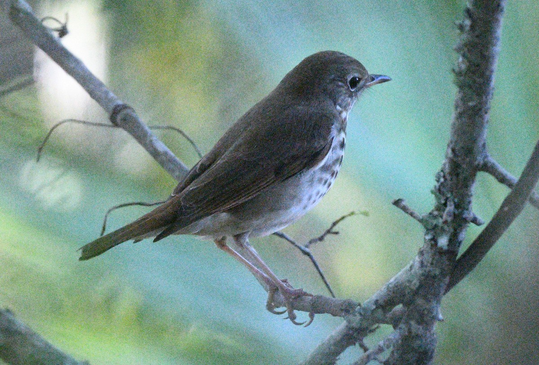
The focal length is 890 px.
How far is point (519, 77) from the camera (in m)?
0.312
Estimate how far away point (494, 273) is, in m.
0.290
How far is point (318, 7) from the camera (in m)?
0.378
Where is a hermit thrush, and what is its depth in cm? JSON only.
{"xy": [263, 167], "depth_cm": 39.9}
